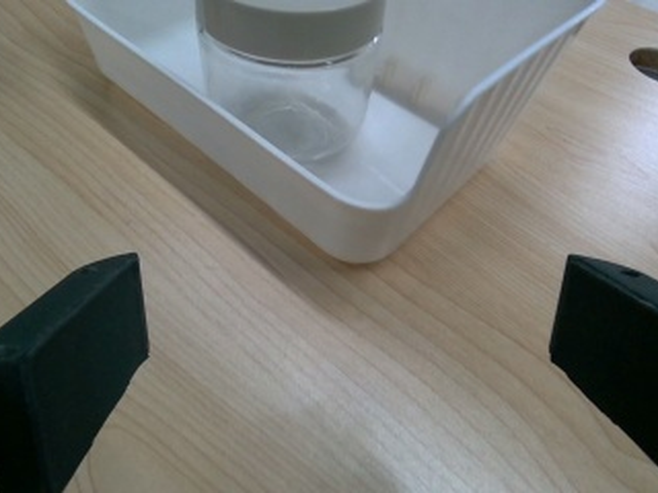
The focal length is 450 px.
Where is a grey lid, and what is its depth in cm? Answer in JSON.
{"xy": [274, 29], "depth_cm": 15.9}
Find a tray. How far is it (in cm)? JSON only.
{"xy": [469, 50], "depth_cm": 23.4}
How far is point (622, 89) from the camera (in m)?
0.301
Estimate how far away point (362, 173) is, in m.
0.236
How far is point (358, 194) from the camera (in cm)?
22.7
